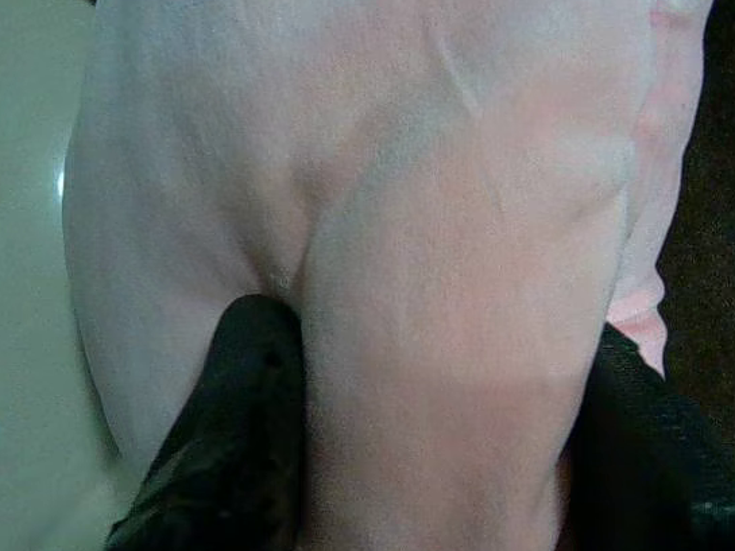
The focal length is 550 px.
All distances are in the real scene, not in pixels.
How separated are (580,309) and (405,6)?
4.7 cm

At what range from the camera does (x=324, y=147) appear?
0.078m

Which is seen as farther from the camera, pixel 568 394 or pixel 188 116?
pixel 188 116

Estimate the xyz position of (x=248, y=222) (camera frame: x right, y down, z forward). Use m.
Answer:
(-0.019, -0.008, 0.089)

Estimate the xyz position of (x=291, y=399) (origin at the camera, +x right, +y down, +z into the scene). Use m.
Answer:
(-0.009, 0.016, 0.068)

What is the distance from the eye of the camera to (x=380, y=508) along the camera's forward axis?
0.219ft

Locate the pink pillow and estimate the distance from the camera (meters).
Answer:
(430,205), 0.066 meters

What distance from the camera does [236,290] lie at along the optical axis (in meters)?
0.098

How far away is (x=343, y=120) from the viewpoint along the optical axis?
7.7 cm

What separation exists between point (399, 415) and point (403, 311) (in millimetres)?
12

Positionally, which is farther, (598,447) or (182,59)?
(182,59)

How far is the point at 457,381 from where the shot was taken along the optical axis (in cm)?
6.3

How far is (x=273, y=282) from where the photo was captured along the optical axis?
3.50 inches

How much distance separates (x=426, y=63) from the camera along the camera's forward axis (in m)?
0.072

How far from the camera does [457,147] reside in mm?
67

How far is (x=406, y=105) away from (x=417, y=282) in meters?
0.024

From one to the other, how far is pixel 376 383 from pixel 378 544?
21 millimetres

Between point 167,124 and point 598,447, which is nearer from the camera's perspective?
point 598,447
